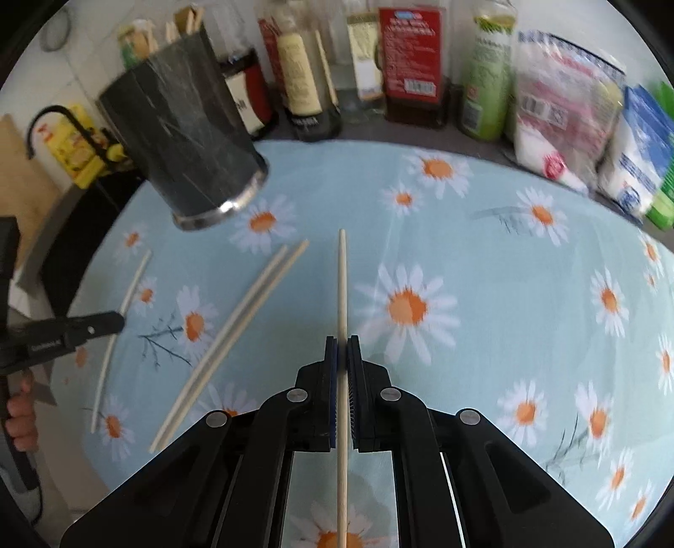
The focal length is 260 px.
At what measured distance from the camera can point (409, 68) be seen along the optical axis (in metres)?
0.185

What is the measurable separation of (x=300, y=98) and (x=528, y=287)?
0.829 feet

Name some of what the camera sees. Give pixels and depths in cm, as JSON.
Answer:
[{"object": "daisy tablecloth", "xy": [505, 316], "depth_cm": 13.8}, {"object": "holder", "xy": [185, 147], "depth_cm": 15.1}]

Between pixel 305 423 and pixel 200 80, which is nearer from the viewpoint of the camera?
pixel 305 423

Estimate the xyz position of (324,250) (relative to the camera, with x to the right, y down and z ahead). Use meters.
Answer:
(-0.008, -0.021, 0.181)

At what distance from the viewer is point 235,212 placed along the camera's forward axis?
216 mm

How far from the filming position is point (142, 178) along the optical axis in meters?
0.363

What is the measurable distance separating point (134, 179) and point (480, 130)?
585 millimetres

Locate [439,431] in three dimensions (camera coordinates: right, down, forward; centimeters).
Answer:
(3.2, 4.6, 6.6)

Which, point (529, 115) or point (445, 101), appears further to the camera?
point (445, 101)

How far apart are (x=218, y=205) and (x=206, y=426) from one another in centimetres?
19.4

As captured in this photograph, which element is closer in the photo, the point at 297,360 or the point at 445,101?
the point at 297,360

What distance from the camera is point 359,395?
79 millimetres

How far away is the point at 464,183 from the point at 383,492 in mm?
233

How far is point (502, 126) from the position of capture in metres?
0.202

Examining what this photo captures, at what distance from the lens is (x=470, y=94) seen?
0.615ft

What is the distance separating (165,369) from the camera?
15.5cm

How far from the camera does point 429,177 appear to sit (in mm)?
202
